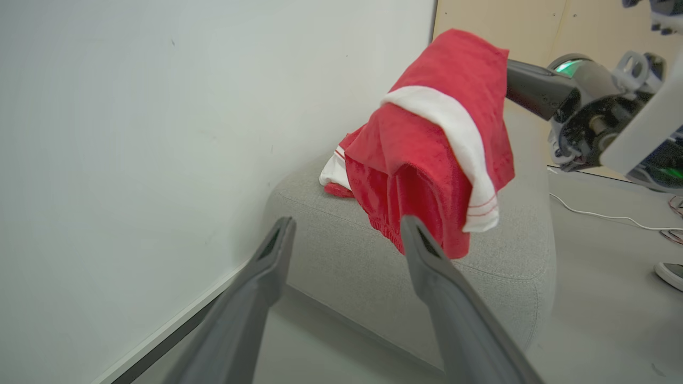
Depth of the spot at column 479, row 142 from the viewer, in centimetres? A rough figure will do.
~15 cm

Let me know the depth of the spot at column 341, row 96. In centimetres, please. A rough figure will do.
~89 cm

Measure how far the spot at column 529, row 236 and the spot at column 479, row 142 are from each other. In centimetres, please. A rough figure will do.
~36 cm

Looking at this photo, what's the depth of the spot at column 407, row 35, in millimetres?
~1188 mm

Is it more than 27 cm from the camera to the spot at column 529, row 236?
yep

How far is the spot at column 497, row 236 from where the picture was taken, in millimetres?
~406 mm

